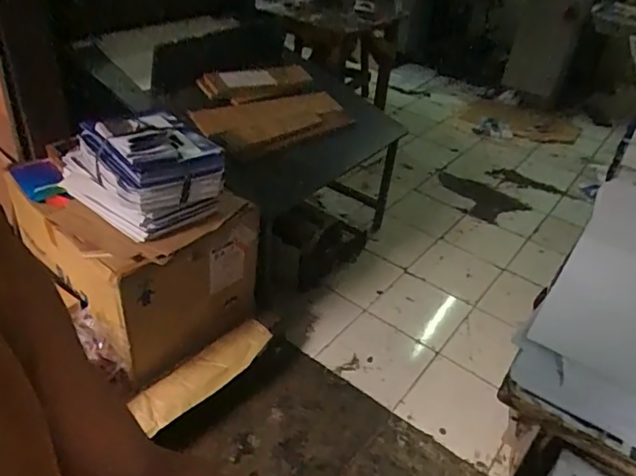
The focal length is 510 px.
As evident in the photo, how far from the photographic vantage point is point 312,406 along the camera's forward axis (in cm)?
154.7

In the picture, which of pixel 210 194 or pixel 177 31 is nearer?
pixel 210 194

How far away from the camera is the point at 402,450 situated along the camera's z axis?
4.714ft

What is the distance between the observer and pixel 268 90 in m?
1.925

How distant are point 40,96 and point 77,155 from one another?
0.367 m

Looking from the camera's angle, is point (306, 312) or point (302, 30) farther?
point (302, 30)

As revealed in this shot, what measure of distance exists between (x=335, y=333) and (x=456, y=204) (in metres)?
1.157

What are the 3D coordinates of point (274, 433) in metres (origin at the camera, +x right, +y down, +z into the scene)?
(-0.126, 0.569, 1.467)

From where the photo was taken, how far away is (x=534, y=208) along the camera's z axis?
2651mm

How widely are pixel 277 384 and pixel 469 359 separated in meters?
0.714

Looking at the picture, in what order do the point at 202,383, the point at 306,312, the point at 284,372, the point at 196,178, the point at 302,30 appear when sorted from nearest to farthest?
the point at 196,178
the point at 202,383
the point at 284,372
the point at 306,312
the point at 302,30

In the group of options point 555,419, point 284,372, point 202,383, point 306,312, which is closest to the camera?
point 555,419

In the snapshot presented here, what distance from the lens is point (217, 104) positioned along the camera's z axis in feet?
5.684

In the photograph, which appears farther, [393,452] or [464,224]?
[464,224]

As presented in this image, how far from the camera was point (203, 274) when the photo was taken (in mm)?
1343

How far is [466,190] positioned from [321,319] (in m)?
1.384

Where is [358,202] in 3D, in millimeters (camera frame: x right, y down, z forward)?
(192, -169, 2414)

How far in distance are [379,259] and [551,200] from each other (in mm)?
1139

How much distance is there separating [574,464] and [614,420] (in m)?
0.063

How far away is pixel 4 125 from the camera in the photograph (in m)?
1.405

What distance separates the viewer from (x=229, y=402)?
157.6cm

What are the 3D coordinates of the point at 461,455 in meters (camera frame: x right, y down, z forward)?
(0.411, 0.624, 1.449)

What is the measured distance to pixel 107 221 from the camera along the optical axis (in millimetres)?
1248
